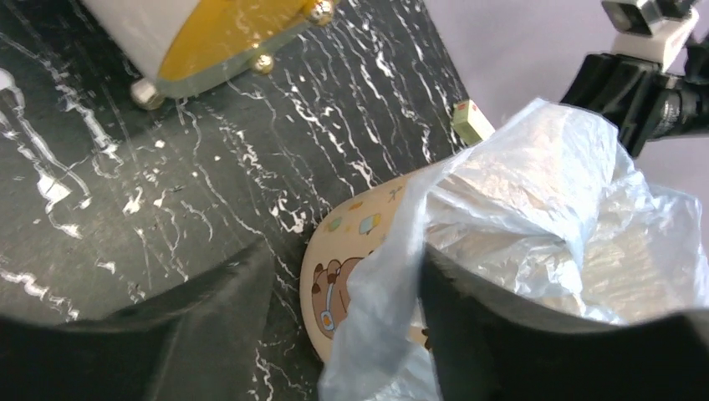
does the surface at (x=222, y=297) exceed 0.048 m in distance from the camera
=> yes
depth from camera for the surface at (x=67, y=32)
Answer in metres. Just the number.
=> 0.265
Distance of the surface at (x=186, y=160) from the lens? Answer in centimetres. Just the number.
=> 30.6
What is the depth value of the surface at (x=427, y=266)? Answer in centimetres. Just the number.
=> 12.6
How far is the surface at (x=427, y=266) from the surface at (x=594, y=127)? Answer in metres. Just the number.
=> 0.200
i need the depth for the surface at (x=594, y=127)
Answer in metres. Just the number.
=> 0.246
